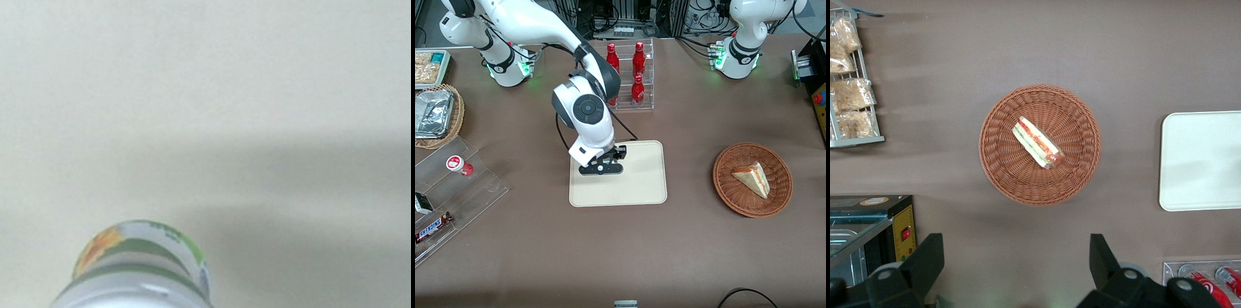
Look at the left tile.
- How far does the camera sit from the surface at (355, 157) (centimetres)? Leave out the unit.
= 32.8
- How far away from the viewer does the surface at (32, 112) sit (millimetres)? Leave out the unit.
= 320
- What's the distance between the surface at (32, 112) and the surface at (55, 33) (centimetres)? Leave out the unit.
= 4.5
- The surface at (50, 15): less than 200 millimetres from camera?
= no
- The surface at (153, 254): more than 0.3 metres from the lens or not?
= no
